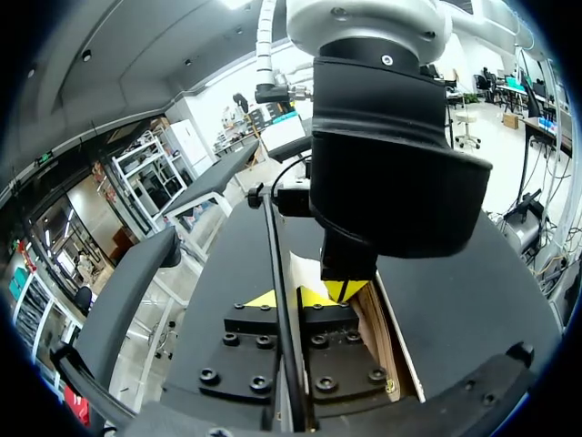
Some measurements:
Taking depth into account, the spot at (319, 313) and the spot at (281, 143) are 1.43 m apart.
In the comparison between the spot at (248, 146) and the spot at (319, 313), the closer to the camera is the spot at (319, 313).
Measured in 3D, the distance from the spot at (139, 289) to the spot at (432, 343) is 1.00 m.
